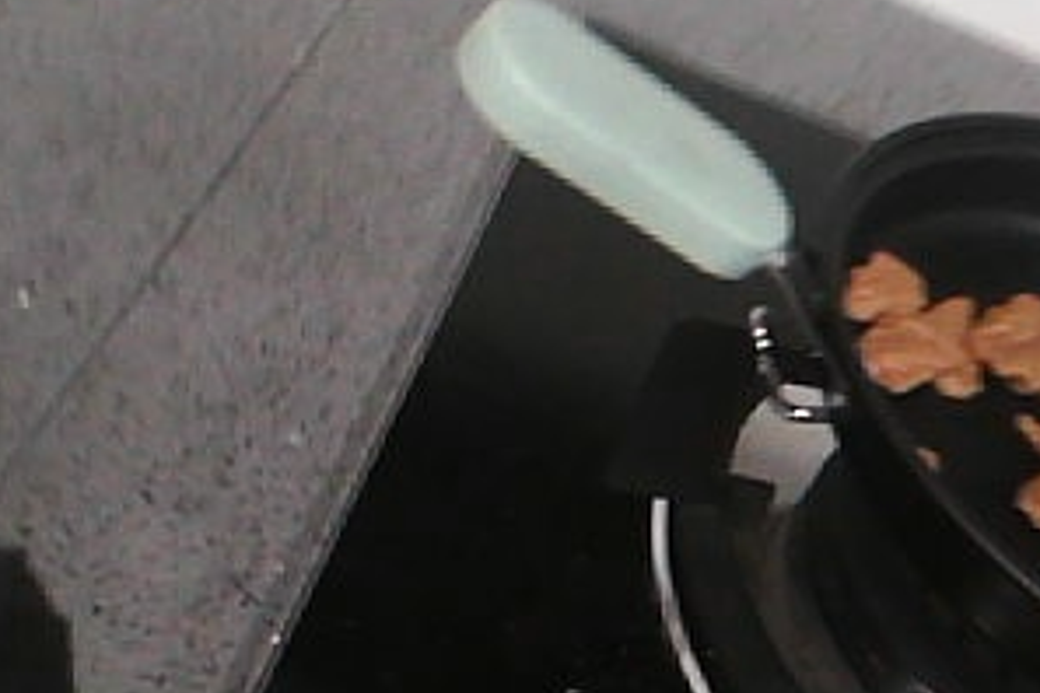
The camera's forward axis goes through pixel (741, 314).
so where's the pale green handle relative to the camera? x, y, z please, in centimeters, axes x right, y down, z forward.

(-3.0, -3.5, 27.2)

